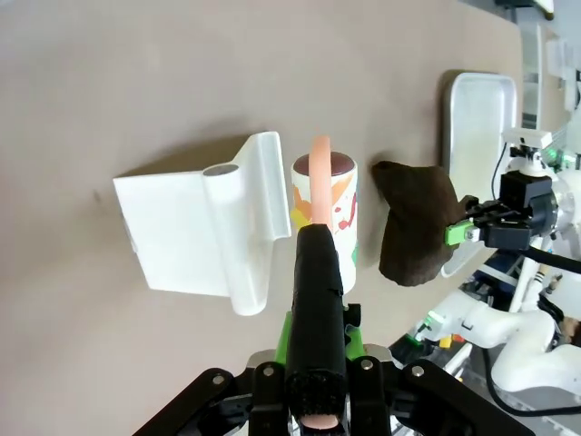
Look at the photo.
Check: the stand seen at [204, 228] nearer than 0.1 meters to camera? no
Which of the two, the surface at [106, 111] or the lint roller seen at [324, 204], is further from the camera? the surface at [106, 111]
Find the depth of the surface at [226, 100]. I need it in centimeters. 26 centimeters
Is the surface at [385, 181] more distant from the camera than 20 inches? no
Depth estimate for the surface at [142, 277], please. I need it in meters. 0.27 meters
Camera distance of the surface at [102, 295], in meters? 0.25 meters
